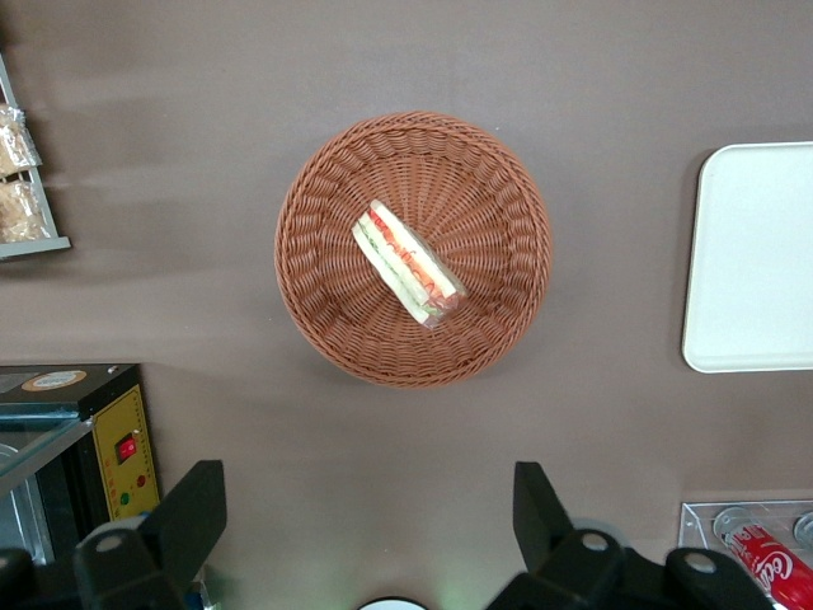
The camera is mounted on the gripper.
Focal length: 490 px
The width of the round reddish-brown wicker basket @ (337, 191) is 0.292 metres.
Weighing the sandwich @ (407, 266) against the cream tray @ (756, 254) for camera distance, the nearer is the sandwich.
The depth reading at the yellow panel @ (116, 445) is 0.560 metres.
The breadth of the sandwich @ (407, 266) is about 0.055 metres.
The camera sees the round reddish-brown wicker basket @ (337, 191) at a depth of 0.548 metres.
